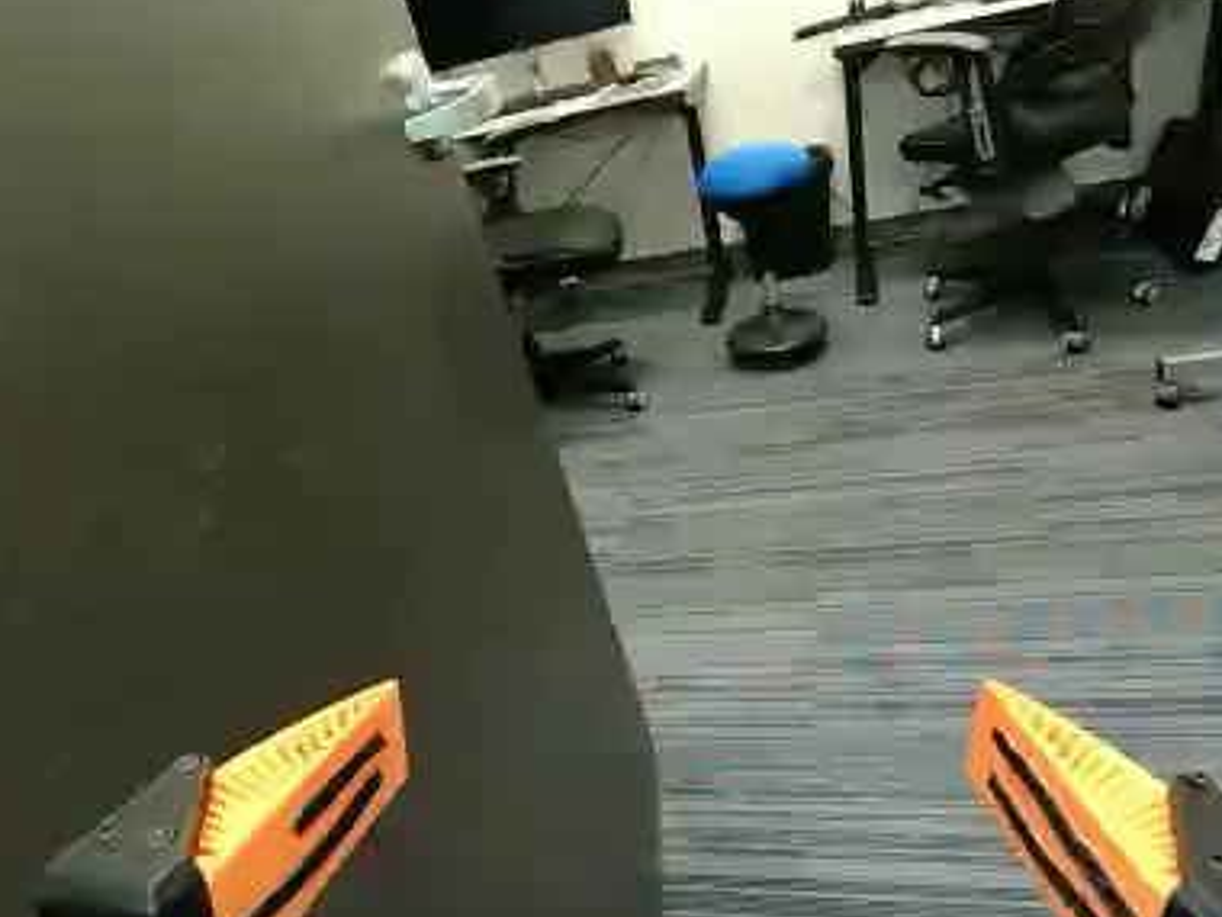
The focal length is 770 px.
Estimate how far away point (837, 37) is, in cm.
233.0
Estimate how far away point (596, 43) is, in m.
2.694
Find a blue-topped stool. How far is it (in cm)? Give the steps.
Pixel: (770, 188)
Edge pixels: (765, 143), (765, 368)
Span in the image = 368 - 143 = 225 px
True span ≈ 59.9 cm
Distance from the camera = focal length × true span / span in the image = 770 × 59.9 / 225 = 205.0 cm
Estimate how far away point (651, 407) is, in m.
2.297
